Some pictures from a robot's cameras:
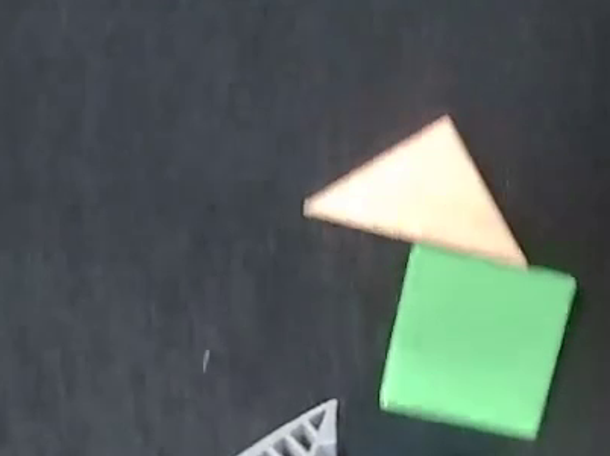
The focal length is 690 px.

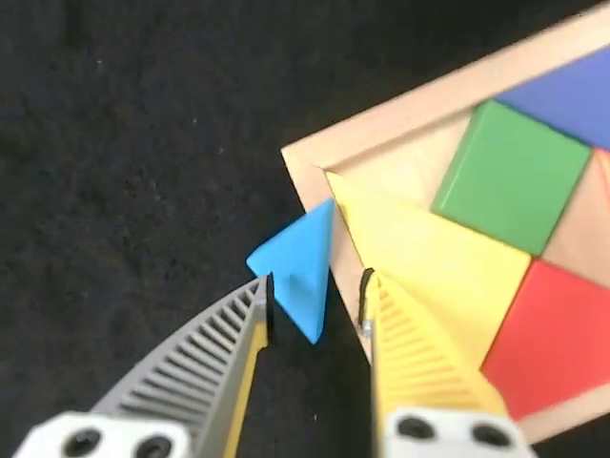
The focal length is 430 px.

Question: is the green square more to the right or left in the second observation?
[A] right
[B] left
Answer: [A] right

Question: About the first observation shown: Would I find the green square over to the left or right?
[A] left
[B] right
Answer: [B] right

